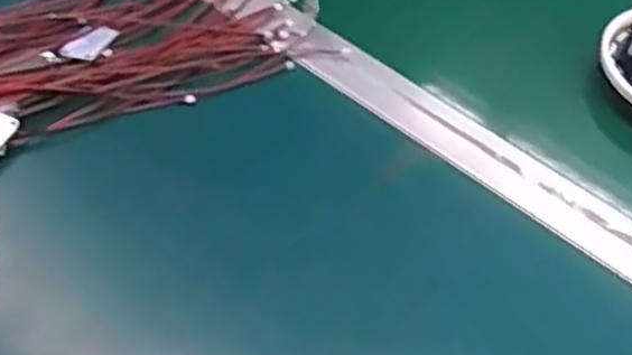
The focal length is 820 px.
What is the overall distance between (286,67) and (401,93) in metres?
0.08

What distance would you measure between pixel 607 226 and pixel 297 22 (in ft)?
0.81

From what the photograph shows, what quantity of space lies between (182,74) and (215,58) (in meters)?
0.03

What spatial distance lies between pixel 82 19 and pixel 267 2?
0.414ft

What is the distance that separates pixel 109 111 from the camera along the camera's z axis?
1.652 feet

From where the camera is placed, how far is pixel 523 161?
1.613 feet

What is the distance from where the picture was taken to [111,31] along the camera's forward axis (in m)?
0.54

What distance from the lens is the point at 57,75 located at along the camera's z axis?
508 mm

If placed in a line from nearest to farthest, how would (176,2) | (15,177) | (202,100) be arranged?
(15,177), (202,100), (176,2)

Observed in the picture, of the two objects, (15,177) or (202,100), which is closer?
(15,177)

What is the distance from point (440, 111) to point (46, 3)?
0.27m

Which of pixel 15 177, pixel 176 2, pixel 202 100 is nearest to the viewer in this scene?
pixel 15 177

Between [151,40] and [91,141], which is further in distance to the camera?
[151,40]

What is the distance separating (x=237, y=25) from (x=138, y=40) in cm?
6.6

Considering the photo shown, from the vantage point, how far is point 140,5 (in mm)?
568

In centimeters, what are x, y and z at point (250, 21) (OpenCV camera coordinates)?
(-4.4, -10.6, 56.4)

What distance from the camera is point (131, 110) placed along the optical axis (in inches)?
19.88

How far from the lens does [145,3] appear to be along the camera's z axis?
1.868ft

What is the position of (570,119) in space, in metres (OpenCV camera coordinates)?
(0.617, -0.141, 1.961)

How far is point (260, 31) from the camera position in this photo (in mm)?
554

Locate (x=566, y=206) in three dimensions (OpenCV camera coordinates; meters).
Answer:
(0.145, 0.017, 0.468)

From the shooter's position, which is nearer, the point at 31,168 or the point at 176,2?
the point at 31,168

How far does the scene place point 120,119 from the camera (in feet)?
1.64
